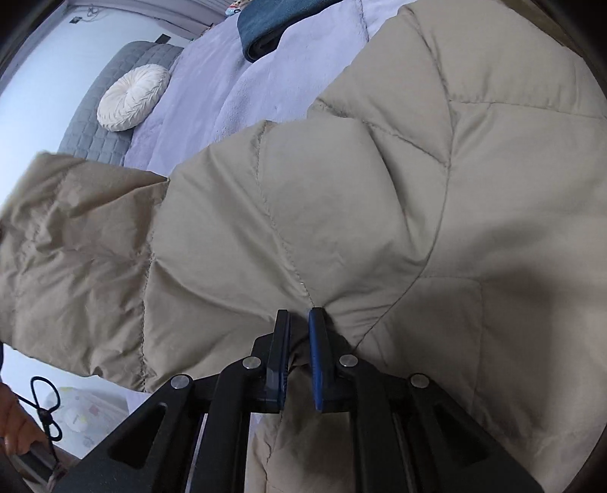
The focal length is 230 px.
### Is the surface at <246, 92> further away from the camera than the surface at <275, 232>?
yes

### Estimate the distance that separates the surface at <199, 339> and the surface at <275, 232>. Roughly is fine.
I'd say 3 inches.

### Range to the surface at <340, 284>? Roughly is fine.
4 inches, roughly.

